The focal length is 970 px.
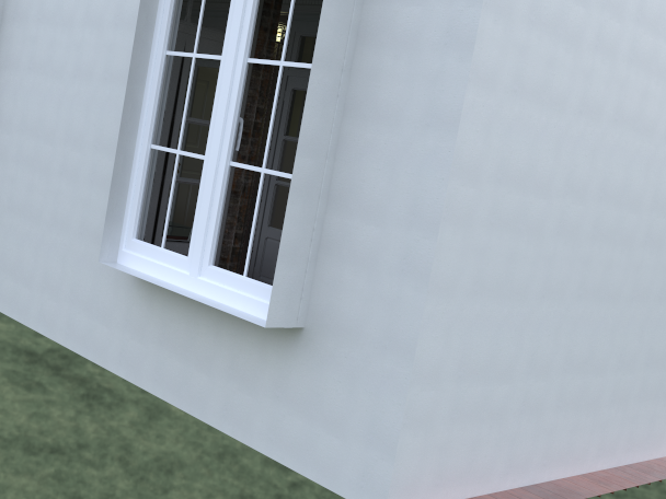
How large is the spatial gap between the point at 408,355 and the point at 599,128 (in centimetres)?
165

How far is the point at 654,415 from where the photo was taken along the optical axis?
615 cm

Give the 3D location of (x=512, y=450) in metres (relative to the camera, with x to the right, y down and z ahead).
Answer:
(0.92, 1.03, 5.04)

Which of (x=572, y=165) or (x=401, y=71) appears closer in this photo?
(x=401, y=71)

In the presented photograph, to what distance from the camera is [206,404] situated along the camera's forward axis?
17.3ft

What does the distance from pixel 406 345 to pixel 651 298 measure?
2.13m

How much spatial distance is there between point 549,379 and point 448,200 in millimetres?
1418

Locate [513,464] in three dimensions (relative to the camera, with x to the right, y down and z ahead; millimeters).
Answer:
(928, 1110, 5079)

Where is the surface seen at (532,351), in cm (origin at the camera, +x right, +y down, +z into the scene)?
(101, 52, 499)

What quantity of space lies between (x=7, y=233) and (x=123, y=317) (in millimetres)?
1625

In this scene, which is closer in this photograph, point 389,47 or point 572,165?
point 389,47

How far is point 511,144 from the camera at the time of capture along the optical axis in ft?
14.8

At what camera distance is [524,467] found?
5.16 m

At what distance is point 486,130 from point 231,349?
1.81 meters

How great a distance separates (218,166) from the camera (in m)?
5.13

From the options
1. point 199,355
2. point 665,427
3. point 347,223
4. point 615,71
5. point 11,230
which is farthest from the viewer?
point 11,230

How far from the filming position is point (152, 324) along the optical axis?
5666mm

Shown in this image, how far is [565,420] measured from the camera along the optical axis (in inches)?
212

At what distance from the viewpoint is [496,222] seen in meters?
4.54

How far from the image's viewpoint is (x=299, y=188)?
458 cm

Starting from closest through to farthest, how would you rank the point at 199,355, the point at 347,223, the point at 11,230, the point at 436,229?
the point at 436,229
the point at 347,223
the point at 199,355
the point at 11,230

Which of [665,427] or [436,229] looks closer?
[436,229]

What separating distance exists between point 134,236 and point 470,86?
237 cm
